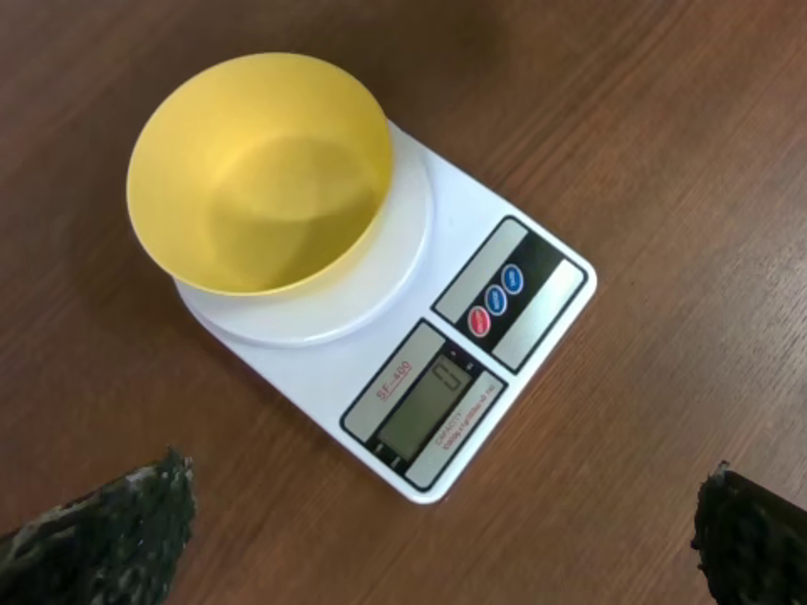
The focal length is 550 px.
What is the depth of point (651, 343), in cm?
29.6
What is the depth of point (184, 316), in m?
0.31
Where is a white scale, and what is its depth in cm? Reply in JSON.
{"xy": [406, 347], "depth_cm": 27.7}
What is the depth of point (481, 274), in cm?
28.8
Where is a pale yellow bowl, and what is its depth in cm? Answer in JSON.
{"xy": [259, 173], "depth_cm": 28.7}
